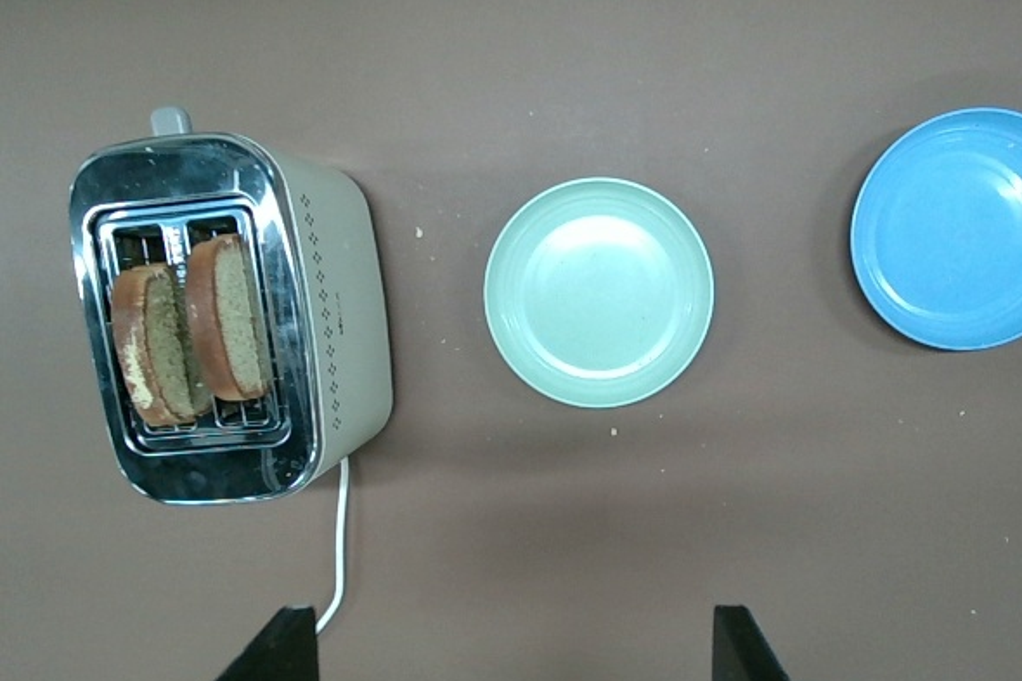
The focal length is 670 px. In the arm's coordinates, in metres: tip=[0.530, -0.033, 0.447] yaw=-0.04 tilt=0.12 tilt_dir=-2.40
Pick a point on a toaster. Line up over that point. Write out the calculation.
Toaster: pixel (148, 198)
Spot straight below the gripper: (590, 349)
Gap right in the picture ≈ -0.279 m
Gap up in the picture ≈ 0.129 m
Picture right, in the arm's axes = (cos(yaw), sin(yaw)) = (cos(-0.04), sin(-0.04)) = (0.999, -0.040)
Picture up, in the arm's axes = (-sin(yaw), cos(yaw)) = (0.040, 0.999)
Move = gap right * picture right + gap up * picture up = -0.279 * (0.999, -0.040) + 0.129 * (0.040, 0.999) = (-0.274, 0.140) m
New position = tip + move = (0.530, -0.033) + (-0.274, 0.140) = (0.256, 0.107) m
Distance to move = sqrt((-0.274)^2 + 0.140^2) = 0.308 m
Lined up before moving (within 0.02 m)? 0.308 >= 0.02, so no
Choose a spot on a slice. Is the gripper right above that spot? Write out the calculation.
Slice: pixel (226, 323)
Spot straight below the gripper: (590, 349)
Gap right in the picture ≈ -0.214 m
Gap up in the picture ≈ 0.049 m
Picture right, in the arm's axes = (cos(yaw), sin(yaw)) = (cos(-0.04), sin(-0.04)) = (0.999, -0.040)
Picture up, in the arm's axes = (-sin(yaw), cos(yaw)) = (0.040, 0.999)
Move = gap right * picture right + gap up * picture up = -0.214 * (0.999, -0.040) + 0.049 * (0.040, 0.999) = (-0.212, 0.058) m
New position = tip + move = (0.530, -0.033) + (-0.212, 0.058) = (0.318, 0.025) m
Distance to move = sqrt((-0.212)^2 + 0.058^2) = 0.220 m
Lined up (within 0.02 m)? 0.220 >= 0.02, so no
